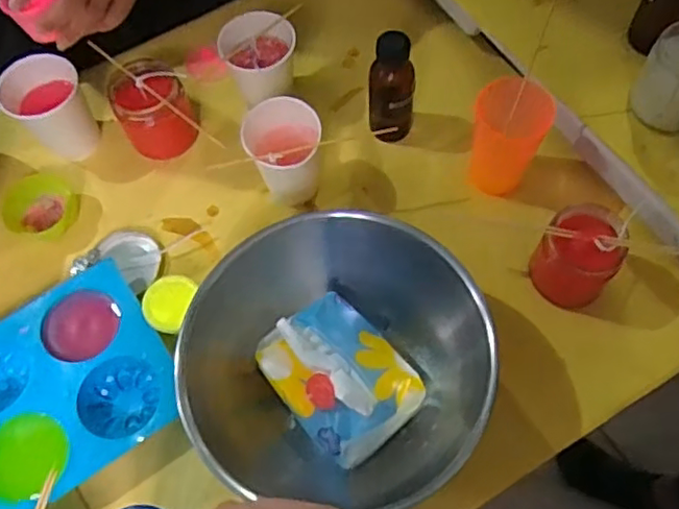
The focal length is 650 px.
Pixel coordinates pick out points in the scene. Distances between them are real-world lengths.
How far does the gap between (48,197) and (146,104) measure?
0.135 m

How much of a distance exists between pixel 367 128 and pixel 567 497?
0.870 metres

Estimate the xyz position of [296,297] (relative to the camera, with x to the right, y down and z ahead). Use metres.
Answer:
(-0.038, 0.039, 0.583)

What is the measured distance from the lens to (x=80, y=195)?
65.1 cm

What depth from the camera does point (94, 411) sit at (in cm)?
55.7

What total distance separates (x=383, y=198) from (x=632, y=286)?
245 millimetres

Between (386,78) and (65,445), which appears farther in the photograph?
(386,78)

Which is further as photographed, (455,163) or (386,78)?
(455,163)

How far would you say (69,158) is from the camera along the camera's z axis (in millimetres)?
676

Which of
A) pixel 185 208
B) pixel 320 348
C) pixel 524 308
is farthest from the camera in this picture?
pixel 185 208

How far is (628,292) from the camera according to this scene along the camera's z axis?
0.586 meters

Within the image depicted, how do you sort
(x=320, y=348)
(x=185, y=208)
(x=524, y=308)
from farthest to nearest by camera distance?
(x=185, y=208) → (x=524, y=308) → (x=320, y=348)

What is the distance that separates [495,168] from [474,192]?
2.11 inches

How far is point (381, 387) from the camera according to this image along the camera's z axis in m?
0.499

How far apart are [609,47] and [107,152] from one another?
20.24 inches

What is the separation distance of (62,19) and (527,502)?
1127mm

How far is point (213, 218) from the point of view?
64.1 cm

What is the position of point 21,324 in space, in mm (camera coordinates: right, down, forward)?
(-275, 61, 576)

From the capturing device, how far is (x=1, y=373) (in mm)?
578

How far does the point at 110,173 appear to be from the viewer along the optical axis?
666 mm

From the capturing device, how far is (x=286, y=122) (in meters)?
0.580

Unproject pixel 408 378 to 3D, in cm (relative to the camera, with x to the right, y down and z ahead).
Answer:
(5.5, 9.8, 51.5)

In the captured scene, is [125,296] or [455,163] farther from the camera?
[455,163]
